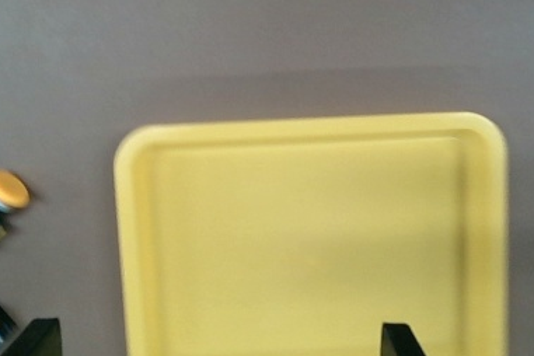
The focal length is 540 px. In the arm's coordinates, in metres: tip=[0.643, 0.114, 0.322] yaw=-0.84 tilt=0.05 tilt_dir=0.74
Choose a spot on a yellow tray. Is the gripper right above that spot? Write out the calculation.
Yellow tray: pixel (276, 238)
Going straight down, the gripper lands at: (247, 179)
Error right in the image ≈ 0.026 m
Error up in the image ≈ -0.055 m
Image right, in the arm's axes = (cos(yaw), sin(yaw)) = (cos(-0.84), sin(-0.84)) = (0.667, -0.745)
Image up, in the arm's axes = (-sin(yaw), cos(yaw)) = (0.745, 0.667)
Move = error right * image right + error up * image up = 0.026 * (0.667, -0.745) + (-0.055) * (0.745, 0.667) = (-0.024, -0.056) m
Target = tip + move = (0.643, 0.114) + (-0.024, -0.056) = (0.619, 0.058) m
Length of the move = sqrt((-0.024)^2 + (-0.056)^2) = 0.061 m
Lined up (within 0.02 m)? 0.061 >= 0.02, so no
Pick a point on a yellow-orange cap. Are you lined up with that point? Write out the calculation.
Yellow-orange cap: pixel (9, 189)
Going straight down, the gripper lands at: (247, 179)
Error right in the image ≈ -0.207 m
Error up in the image ≈ -0.003 m
Image right, in the arm's axes = (cos(yaw), sin(yaw)) = (cos(-0.84), sin(-0.84)) = (0.667, -0.745)
Image up, in the arm's axes = (-sin(yaw), cos(yaw)) = (0.745, 0.667)
Move = error right * image right + error up * image up = -0.207 * (0.667, -0.745) + (-0.003) * (0.745, 0.667) = (-0.140, 0.152) m
Target = tip + move = (0.643, 0.114) + (-0.140, 0.152) = (0.503, 0.266) m
Length of the move = sqrt((-0.140)^2 + 0.152^2) = 0.207 m
Lined up (within 0.02 m)? 0.207 >= 0.02, so no
